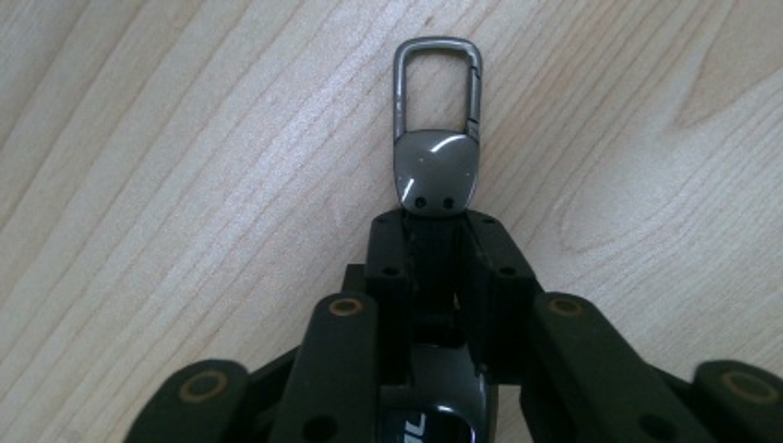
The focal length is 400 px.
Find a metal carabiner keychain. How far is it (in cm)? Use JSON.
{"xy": [436, 152], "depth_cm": 8.3}
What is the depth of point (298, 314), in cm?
11.6
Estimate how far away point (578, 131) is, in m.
0.103
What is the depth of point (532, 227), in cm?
10.8
